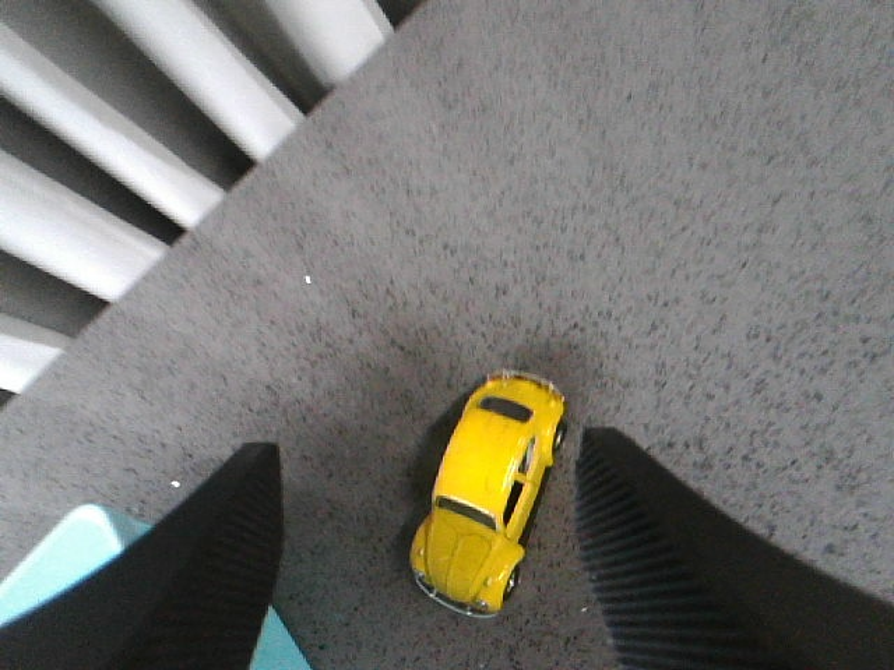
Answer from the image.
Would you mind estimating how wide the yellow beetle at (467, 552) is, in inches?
~1.9 inches
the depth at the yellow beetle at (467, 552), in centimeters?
~31.9 centimeters
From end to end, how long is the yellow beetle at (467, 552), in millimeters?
~120 millimeters
